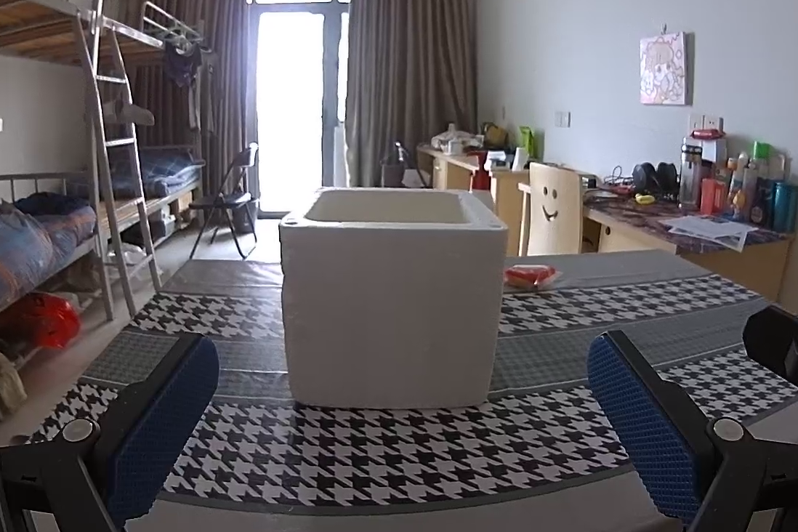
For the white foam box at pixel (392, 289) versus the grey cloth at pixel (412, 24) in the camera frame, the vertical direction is down.
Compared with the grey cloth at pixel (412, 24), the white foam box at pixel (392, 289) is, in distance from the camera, closer.
